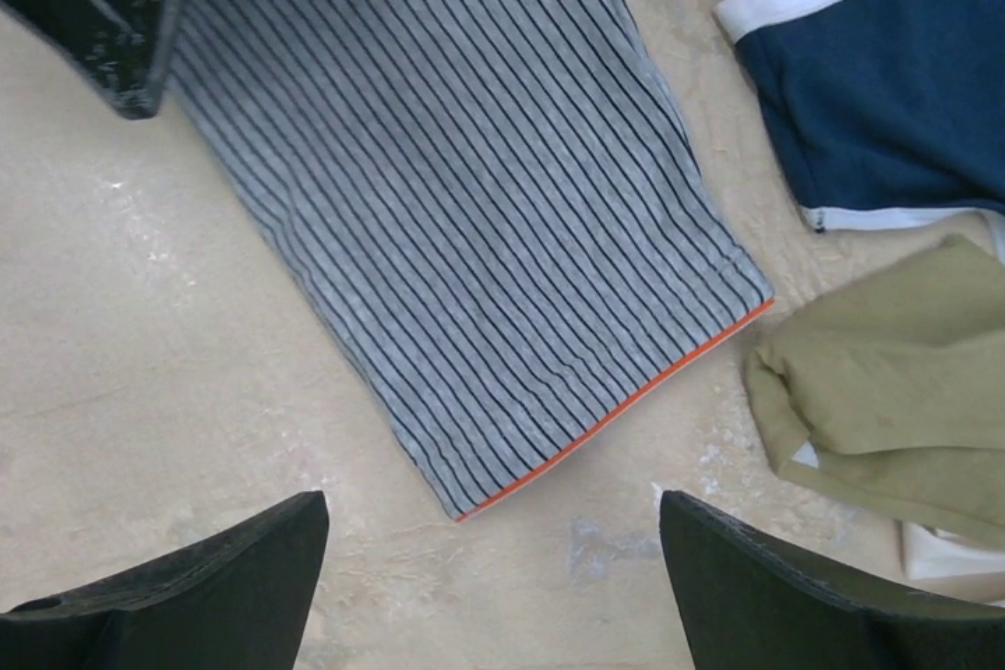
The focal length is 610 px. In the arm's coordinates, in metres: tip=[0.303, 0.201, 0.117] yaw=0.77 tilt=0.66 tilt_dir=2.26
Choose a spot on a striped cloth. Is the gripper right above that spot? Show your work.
Striped cloth: at (448, 140)
Where the gripper would land: (475, 408)
Error right in the image: about -0.011 m
Error up in the image: about 0.109 m
Image right, in the arm's axes = (cos(yaw), sin(yaw)) = (cos(0.77), sin(0.77)) = (0.718, 0.696)
Image up, in the arm's axes = (-sin(yaw), cos(yaw)) = (-0.696, 0.718)
Move = error right * image right + error up * image up = -0.011 * (0.718, 0.696) + 0.109 * (-0.696, 0.718) = (-0.084, 0.071) m
Goal = tip + move = (0.303, 0.201) + (-0.084, 0.071) = (0.219, 0.272) m
Length of the move = sqrt((-0.084)^2 + 0.071^2) = 0.110 m
Lined up (within 0.02 m)? 0.110 >= 0.02, so no
